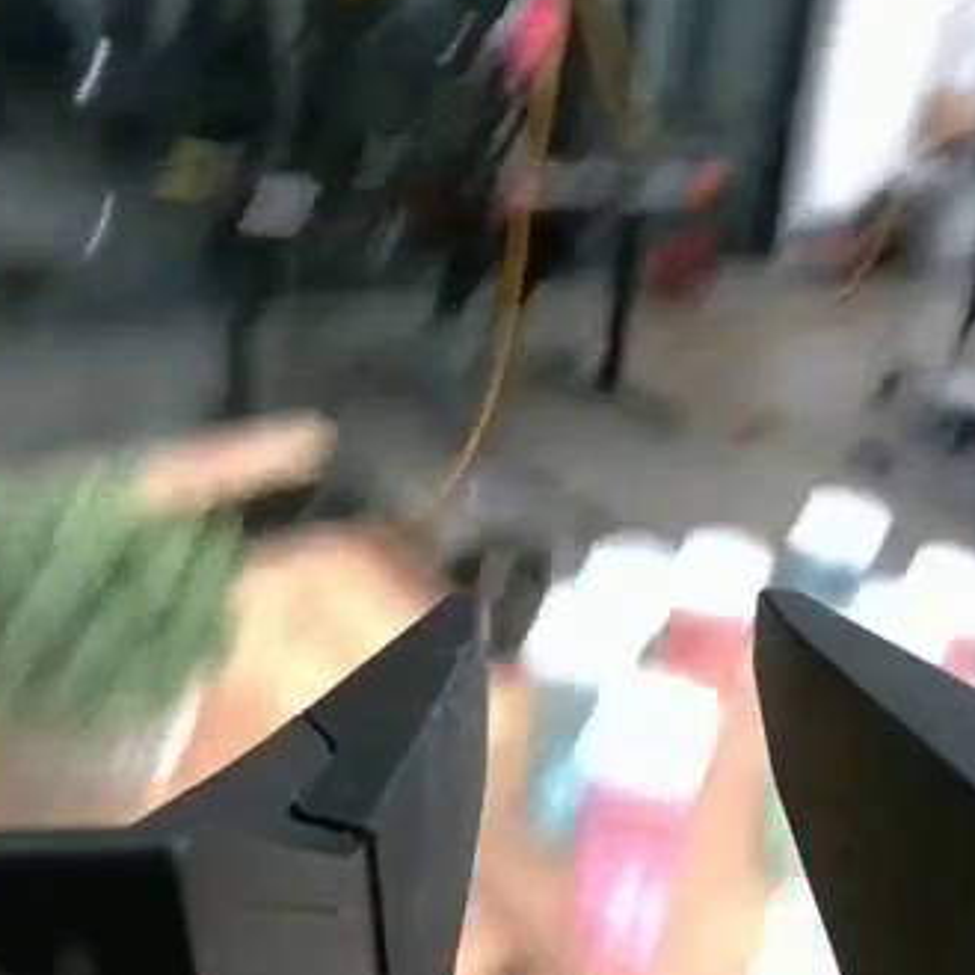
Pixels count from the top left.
left/right + up/down from the gripper axis to the plant
Use millimeters.
Left by 203 millimetres and down by 141 millimetres.

left/right + up/down from the gripper axis to the pink bottle at column 650, row 739
Use millimeters.
Right by 11 millimetres and down by 70 millimetres.

Does the TCP fall short of the pink bottle at column 650, row 739 after 160 millimetres along its heading? (yes/no)
No.

What forward distance along the gripper's axis separates the fingertips from the plant in millimeters?
235 millimetres.

